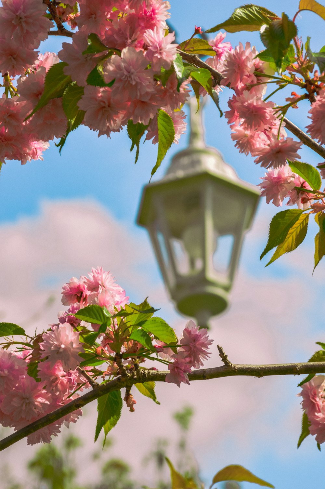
- Which would the camera see as farther away: the pink flower seen at (77, 59) or the yellow-green leaf seen at (292, 237)?
Options: the yellow-green leaf | the pink flower
- the yellow-green leaf
- What distance separates the pink blossom cluster seen at (188, 353) from the camera?
Options: 418mm | 1704mm | 844mm
- 844mm
- From the camera, how far is the brown branch seen at (201, 64)?
Options: 2581mm | 1738mm | 1170mm | 787mm
- 787mm
- Guess how far the sunlit leaf seen at (246, 19) is from the lens.
Options: 382mm | 737mm
- 737mm
- how far is the pink blossom cluster seen at (188, 353) from the brown branch seen at (201, 64) in real life
Options: 286mm | 169mm
- 286mm
- How far does the surface at (59, 377) lie from the point of view of this shot?
Options: 476mm | 1442mm | 2509mm | 828mm
- 828mm
